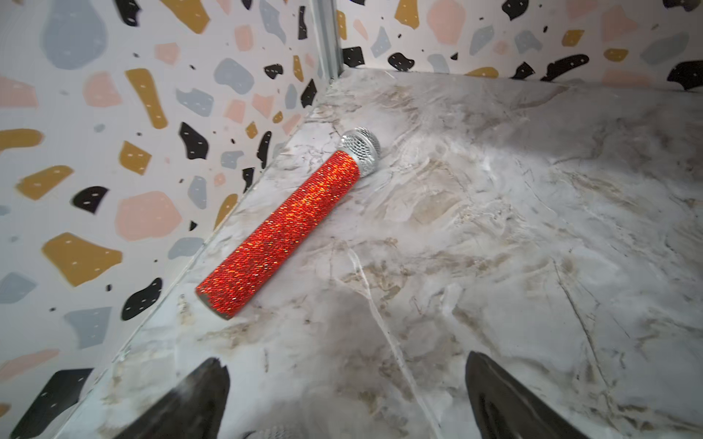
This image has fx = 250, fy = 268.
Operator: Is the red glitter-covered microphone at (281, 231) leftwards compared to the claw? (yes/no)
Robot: Yes.
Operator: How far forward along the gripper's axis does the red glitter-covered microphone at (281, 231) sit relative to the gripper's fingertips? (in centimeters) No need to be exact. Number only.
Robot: 14
